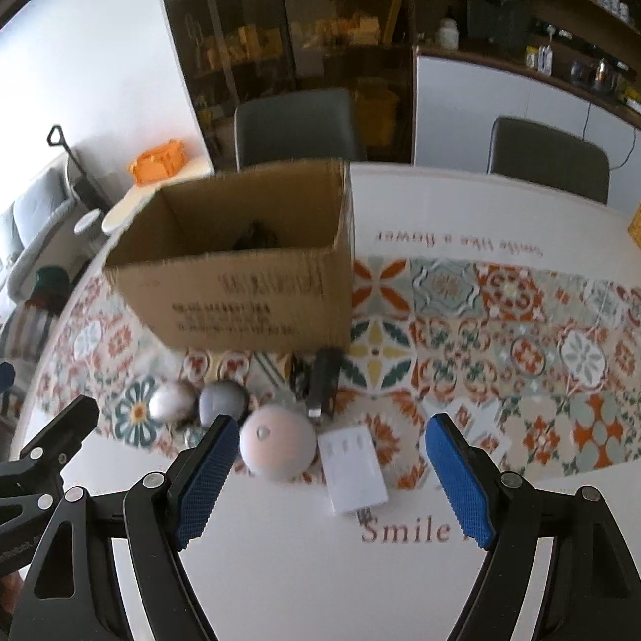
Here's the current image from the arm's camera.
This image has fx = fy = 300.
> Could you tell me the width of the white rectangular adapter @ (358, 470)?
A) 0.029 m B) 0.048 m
B)
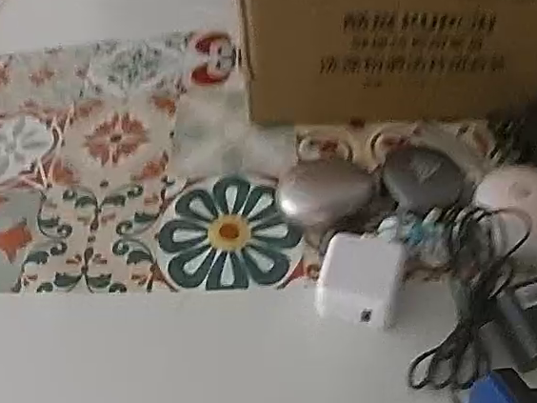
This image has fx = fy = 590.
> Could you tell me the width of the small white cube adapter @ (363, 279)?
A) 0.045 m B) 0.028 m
A)
